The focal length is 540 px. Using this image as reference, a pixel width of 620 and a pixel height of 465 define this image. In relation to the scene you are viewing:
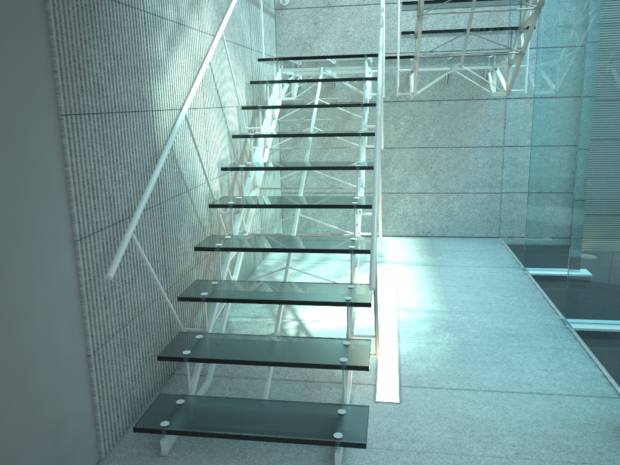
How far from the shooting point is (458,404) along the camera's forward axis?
7.23 feet

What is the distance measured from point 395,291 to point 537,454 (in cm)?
168

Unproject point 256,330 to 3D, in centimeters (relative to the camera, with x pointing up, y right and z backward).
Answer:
(-65, -30, -298)

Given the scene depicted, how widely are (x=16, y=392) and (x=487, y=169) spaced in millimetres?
4059

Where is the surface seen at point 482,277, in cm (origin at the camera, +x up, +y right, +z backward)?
(-44, 121, -375)

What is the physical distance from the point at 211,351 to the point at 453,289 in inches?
76.2

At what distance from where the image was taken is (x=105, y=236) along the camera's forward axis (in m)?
1.93

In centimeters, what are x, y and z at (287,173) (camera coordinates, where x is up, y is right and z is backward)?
(37, -21, -494)

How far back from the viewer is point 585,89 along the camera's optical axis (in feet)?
8.74

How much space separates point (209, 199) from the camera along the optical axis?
3012 millimetres

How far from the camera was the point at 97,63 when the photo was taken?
186cm

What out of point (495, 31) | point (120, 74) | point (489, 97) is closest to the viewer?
point (120, 74)

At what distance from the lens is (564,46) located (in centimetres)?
298

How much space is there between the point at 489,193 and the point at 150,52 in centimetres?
336

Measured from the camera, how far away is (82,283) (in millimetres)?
1779

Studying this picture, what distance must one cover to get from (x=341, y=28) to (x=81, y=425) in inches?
149

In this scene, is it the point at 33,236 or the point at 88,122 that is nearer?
the point at 33,236

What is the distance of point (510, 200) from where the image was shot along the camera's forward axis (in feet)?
14.1

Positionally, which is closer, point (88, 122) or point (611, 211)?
point (88, 122)

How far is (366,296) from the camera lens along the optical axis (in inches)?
88.9

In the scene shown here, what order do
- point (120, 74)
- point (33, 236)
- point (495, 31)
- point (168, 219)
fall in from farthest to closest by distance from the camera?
point (495, 31) > point (168, 219) > point (120, 74) > point (33, 236)

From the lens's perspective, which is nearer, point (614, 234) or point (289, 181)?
point (614, 234)

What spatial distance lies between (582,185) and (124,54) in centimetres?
222
